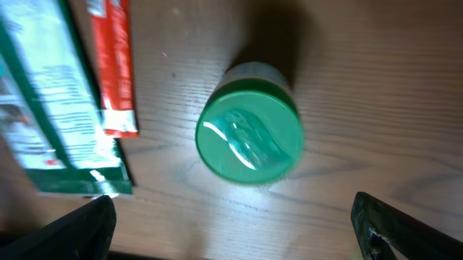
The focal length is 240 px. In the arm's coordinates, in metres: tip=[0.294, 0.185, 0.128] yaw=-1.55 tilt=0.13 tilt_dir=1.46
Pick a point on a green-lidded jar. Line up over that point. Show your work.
Green-lidded jar: at (249, 132)
Where the gripper would land: (240, 154)
Offset right in the picture ≈ 0.005 m
Offset up in the picture ≈ 0.014 m
Picture right, in the arm's axes = (cos(yaw), sin(yaw)) = (cos(-1.55), sin(-1.55)) = (0.021, -1.000)
Picture up, in the arm's axes = (-sin(yaw), cos(yaw)) = (1.000, 0.021)
Move = offset right × picture right + offset up × picture up = 0.005 × (0.021, -1.000) + 0.014 × (1.000, 0.021) = (0.014, -0.005) m
Target = tip + move = (0.294, 0.185) + (0.014, -0.005) = (0.308, 0.180) m
Distance to move = √(0.014² + (-0.005)²) = 0.015 m
Lined up to begin with (within 0.02 m)? 0.015 < 0.02, so yes
